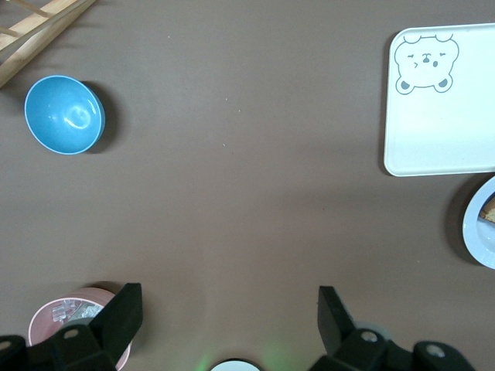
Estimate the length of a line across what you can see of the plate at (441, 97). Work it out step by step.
Real size ~ 26.9 cm
Edges: (439, 26), (439, 174)
Apparent size = 174 - 26 = 148 px
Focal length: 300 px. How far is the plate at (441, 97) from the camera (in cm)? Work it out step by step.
Distance from the camera = focal length * real size / apparent size = 300 * 26.9 / 148 = 54.5 cm
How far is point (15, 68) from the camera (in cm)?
54.3
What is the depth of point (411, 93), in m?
0.554
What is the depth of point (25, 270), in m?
0.650
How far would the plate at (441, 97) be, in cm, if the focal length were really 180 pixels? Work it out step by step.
Distance from the camera = focal length * real size / apparent size = 180 * 26.9 / 148 = 32.7 cm
